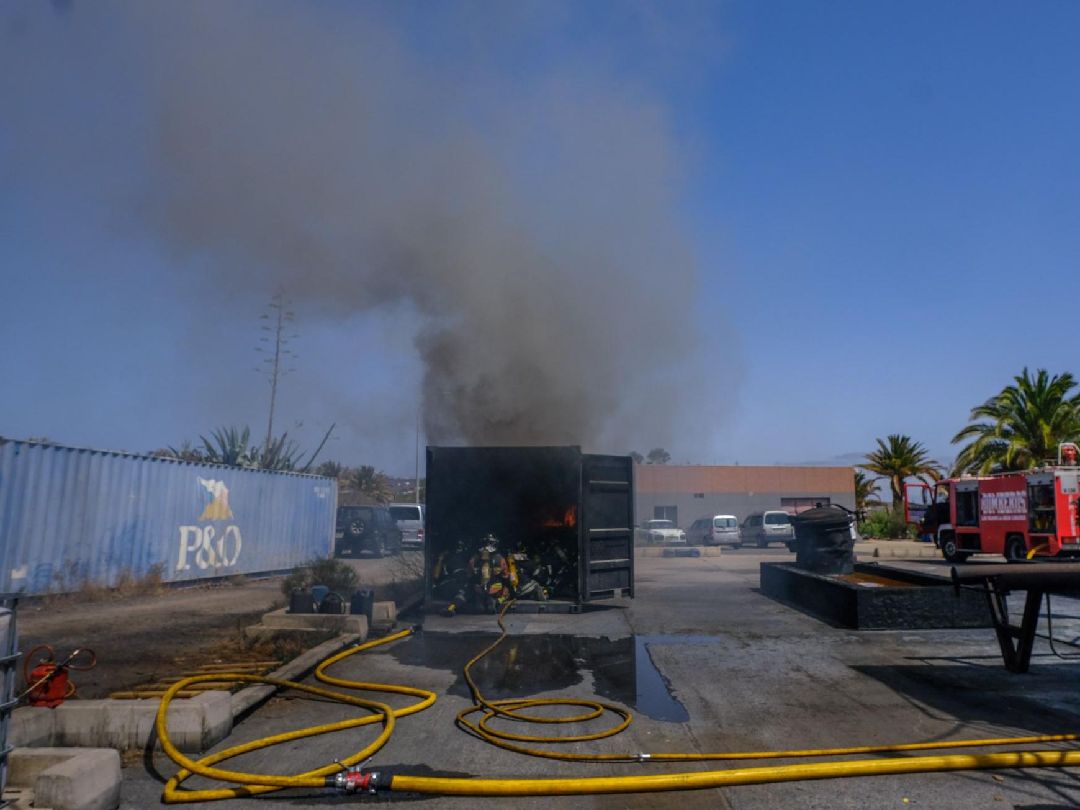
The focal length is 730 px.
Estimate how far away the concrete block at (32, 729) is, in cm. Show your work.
Endpoints: (10, 727), (54, 727)
Real size ≈ 26.8 cm
Size in the image = 54 - 10 = 44 px
Distance = focal length * real size / size in the image = 730 * 26.8 / 44 = 444.6 cm
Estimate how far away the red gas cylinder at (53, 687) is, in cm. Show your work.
Endpoints: (25, 691), (74, 691)
Real size ≈ 28.7 cm
Size in the image = 74 - 25 = 49 px
Distance = focal length * real size / size in the image = 730 * 28.7 / 49 = 427.6 cm
